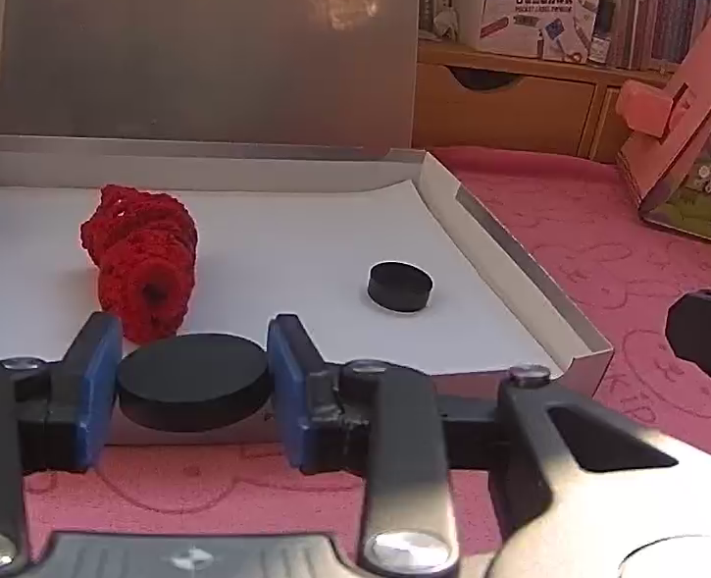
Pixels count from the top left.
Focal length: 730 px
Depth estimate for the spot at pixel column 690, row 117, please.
Estimated at 52.8 centimetres.
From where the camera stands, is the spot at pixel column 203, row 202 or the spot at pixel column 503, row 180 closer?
Closer: the spot at pixel column 203, row 202
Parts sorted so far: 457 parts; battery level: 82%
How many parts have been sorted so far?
So far, 457 parts have been sorted.
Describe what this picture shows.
A robotic gripper holds a black disc in front of a shallow white box containing a fuzzy red item and a round black object, all on a pink patterned cloth.
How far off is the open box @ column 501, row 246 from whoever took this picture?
About 41.3 centimetres.
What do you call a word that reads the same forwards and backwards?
A word that reads the same in both directions is called a palindrome.
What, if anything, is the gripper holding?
The gripper is holding a flat, round black disc between its blue-padded fingers.
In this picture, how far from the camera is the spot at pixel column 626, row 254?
Depth: 50.6 centimetres.
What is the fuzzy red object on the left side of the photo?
It looks like a bundle of red, textured yarn or knitted material.
